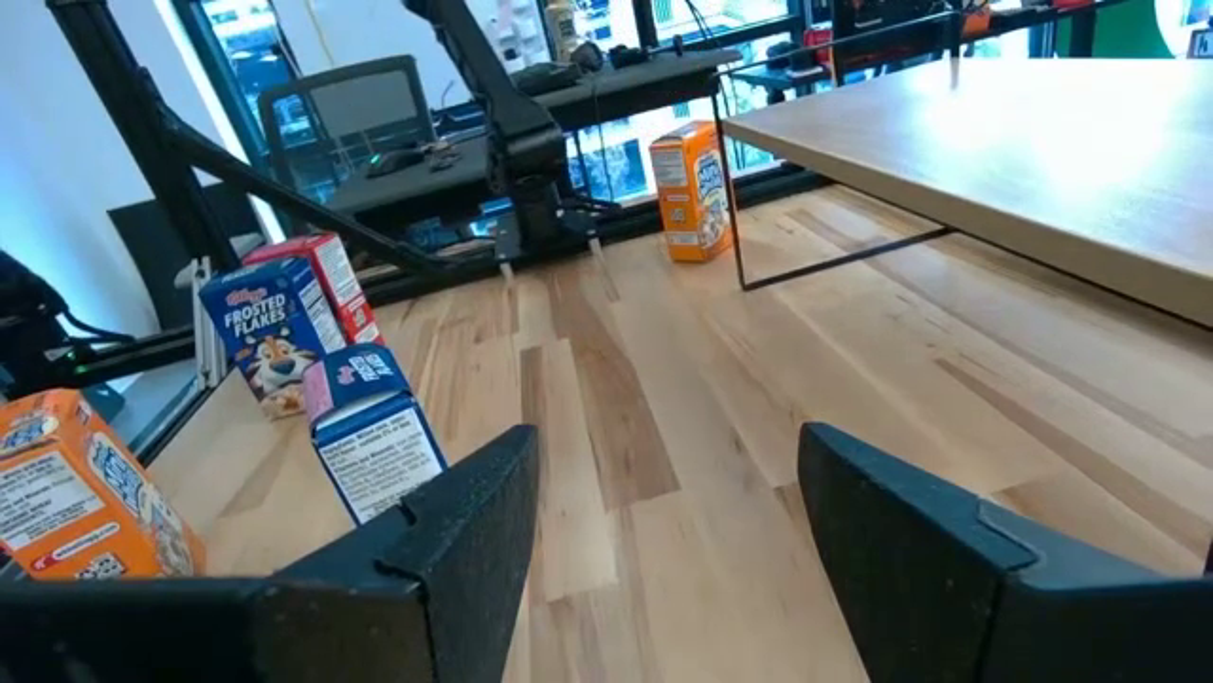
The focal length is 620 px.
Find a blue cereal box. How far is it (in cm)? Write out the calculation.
Position in the image: (372, 439)
Edges: (319, 452), (416, 404)
Span in pixels = sqrt((416 - 319)^2 + (452 - 404)^2) = 108 px
Real span: about 3.9 cm
Distance = focal length * real span / span in pixels = 620 * 3.9 / 108 = 22.4 cm
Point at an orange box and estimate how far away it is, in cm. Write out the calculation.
Position in the image: (685, 152)
Edges: (681, 128), (705, 261)
Span in pixels = sqrt((705 - 681)^2 + (261 - 128)^2) = 135 px
Real span: about 12.9 cm
Distance = focal length * real span / span in pixels = 620 * 12.9 / 135 = 59.2 cm
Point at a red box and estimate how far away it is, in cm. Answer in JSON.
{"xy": [317, 247], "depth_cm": 53.2}
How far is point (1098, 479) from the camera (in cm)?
28.1
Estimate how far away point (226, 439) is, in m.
0.515
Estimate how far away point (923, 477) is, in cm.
8.2
